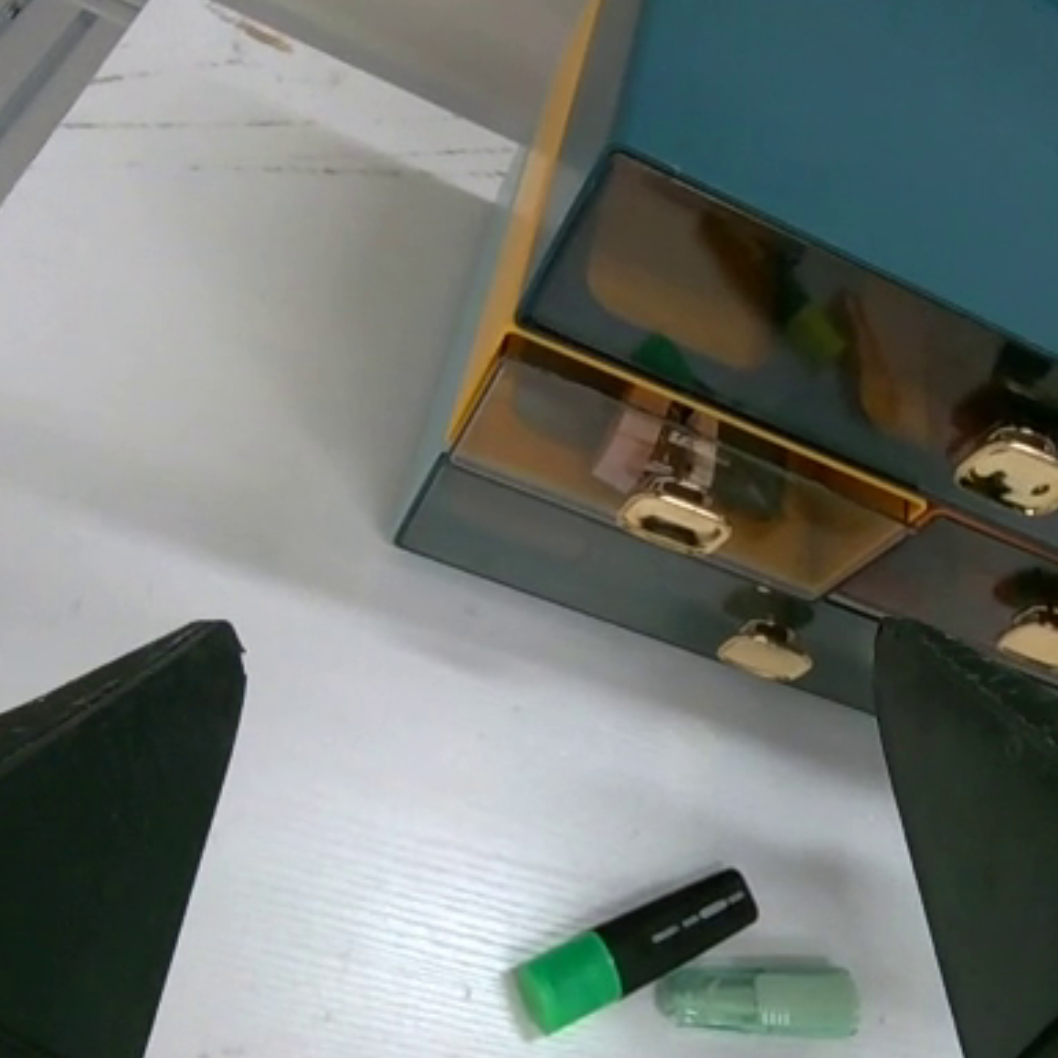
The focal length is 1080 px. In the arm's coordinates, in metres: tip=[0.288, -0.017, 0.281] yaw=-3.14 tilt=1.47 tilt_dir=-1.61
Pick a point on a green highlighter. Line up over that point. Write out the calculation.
Green highlighter: at (659, 936)
Going straight down, the gripper lands at: (256, 977)
Error right in the image ≈ 0.145 m
Error up in the image ≈ 0.023 m
Image right, in the arm's axes = (cos(yaw), sin(yaw)) = (cos(-3.14), sin(-3.14)) = (-1.000, -0.002)
Image up, in the arm's axes = (-sin(yaw), cos(yaw)) = (0.002, -1.000)
Move = error right × image right + error up × image up = 0.145 × (-1.000, -0.002) + 0.023 × (0.002, -1.000) = (-0.145, -0.023) m
New position = tip + move = (0.288, -0.017) + (-0.145, -0.023) = (0.143, -0.040) m
Distance to move = √((-0.145)² + (-0.023)²) = 0.147 m
Lined up before the move (within 0.02 m)? 0.147 ≥ 0.02, so no
